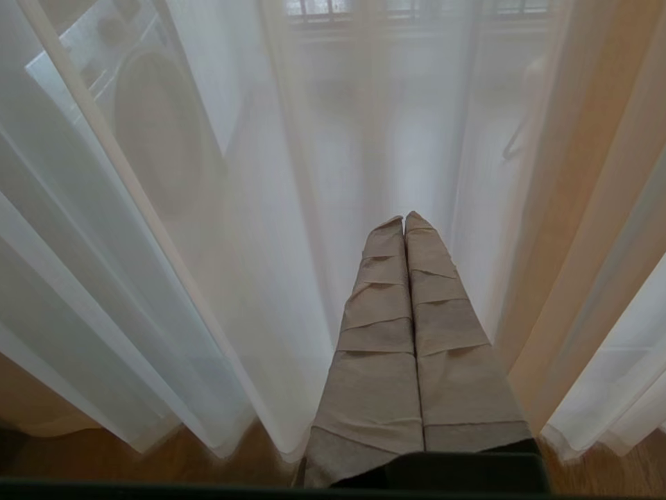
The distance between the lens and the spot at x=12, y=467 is 48.3 in.
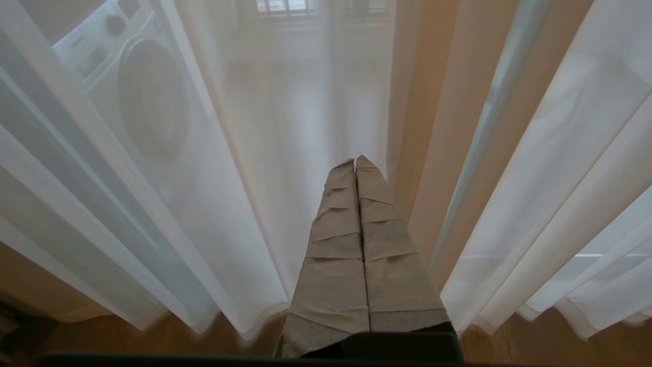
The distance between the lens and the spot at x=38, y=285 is 40.0 in.
